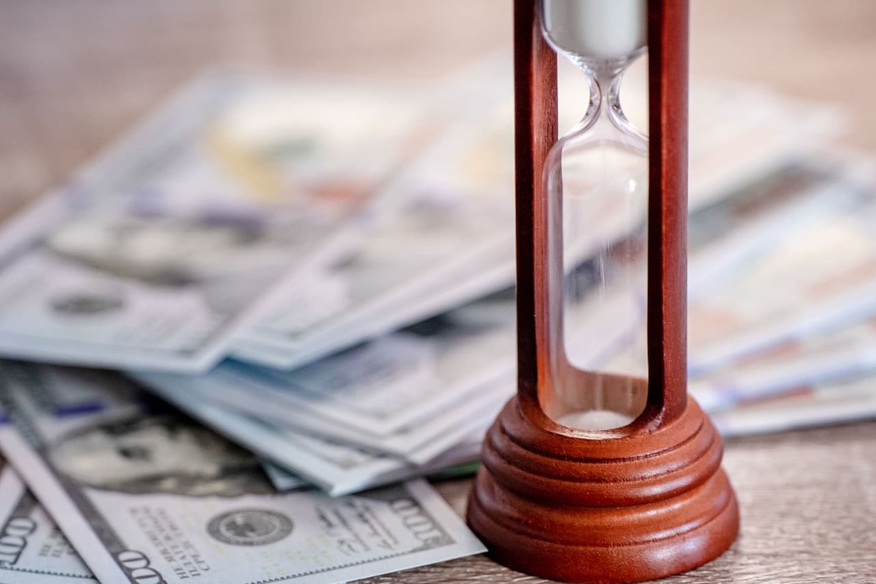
Q1. How much more remote from the camera is point (391, 236) than point (305, 487) in meters?
A1. ~0.103 m

Q2. The turned wood base ring seen at (604, 500): less than 0.57 m from camera? Answer yes or no.
A2. yes

Q3. How far is point (620, 166) from me, looking through this camera in meters?
A3. ~0.315 m

Q4. Roughly how far is point (94, 259) from the turned wood base ring seen at (604, 500) in the actual scene in meters?
A4. ~0.196 m

